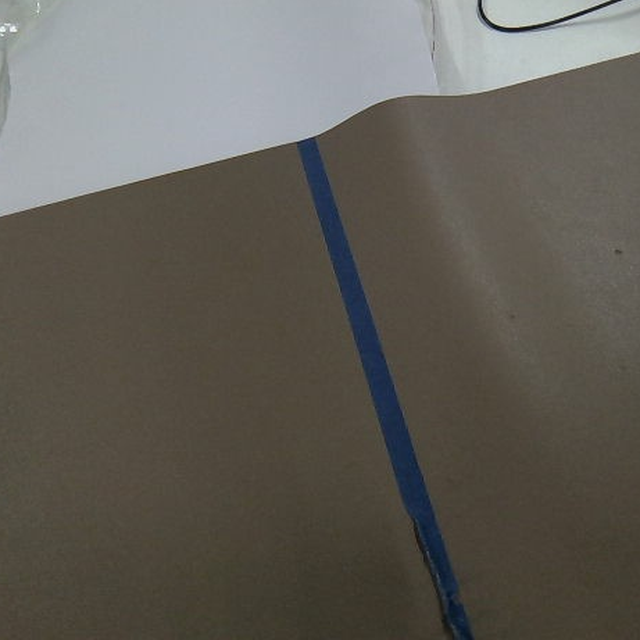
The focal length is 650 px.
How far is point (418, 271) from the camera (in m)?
0.296
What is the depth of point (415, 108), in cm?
34.3
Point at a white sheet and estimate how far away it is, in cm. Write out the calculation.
Position in the image: (150, 78)
Opposite edges: (8, 113), (417, 8)
Apparent size = sqrt((417 - 8)**2 + (113 - 8)**2) = 422 px
True size ~ 33.4 cm
Distance from the camera = focal length * true size / apparent size = 650 * 33.4 / 422 = 51.4 cm
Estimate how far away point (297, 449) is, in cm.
26.0
